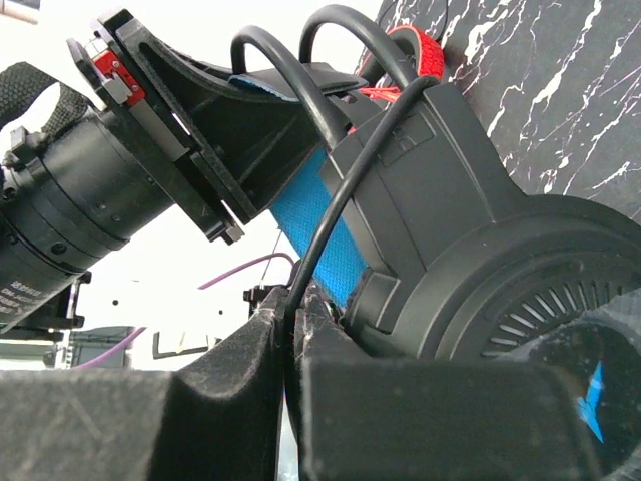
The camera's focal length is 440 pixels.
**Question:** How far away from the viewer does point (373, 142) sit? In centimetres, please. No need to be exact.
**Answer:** ~13 cm

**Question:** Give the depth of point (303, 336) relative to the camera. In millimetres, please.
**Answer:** ~98 mm

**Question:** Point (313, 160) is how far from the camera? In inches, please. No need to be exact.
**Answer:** ~9 in

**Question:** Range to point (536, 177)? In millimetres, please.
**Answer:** ~358 mm

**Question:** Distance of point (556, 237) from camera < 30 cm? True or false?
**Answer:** true

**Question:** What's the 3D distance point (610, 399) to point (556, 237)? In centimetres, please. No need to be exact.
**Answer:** ~5 cm

